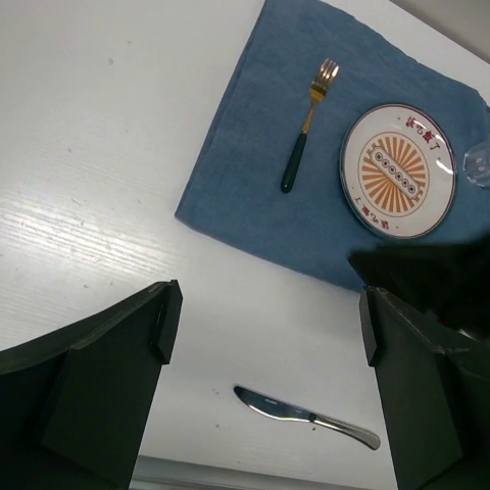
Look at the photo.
### Teleop check — nudging the hand 700 mm forward, would it still be short of the green-handled gold fork seen at (304,134)?
no

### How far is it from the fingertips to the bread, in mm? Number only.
not in view

